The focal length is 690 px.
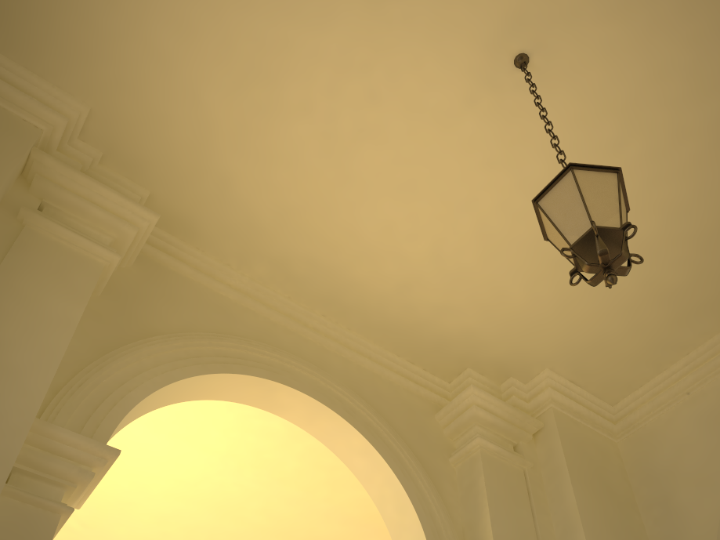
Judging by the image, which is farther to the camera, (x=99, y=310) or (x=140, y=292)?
(x=140, y=292)

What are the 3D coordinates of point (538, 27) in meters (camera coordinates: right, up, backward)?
(1.21, 1.62, -4.94)

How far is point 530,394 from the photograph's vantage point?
274 inches

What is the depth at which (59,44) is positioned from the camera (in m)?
5.04

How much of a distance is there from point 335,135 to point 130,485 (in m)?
5.37

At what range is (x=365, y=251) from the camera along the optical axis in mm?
6037

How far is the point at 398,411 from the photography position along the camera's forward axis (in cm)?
639

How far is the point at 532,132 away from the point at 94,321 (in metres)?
3.54

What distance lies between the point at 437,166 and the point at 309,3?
1.50 meters

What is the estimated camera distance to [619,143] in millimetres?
5436

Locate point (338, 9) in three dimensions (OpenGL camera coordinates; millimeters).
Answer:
(-146, 1718, -4893)

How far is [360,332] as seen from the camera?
659 cm

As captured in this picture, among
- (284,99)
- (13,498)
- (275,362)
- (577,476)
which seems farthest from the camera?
(577,476)

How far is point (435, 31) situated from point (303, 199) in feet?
5.31

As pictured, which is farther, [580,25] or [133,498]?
[133,498]

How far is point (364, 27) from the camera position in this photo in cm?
496

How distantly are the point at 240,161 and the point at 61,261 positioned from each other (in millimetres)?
1574

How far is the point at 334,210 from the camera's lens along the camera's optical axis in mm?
5800

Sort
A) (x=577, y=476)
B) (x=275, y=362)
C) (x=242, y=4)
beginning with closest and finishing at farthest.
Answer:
(x=242, y=4)
(x=275, y=362)
(x=577, y=476)

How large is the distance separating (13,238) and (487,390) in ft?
14.7

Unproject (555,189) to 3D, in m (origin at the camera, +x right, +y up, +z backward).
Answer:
(0.96, 0.39, -3.45)

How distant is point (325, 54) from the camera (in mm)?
5067

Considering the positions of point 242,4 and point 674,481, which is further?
point 674,481
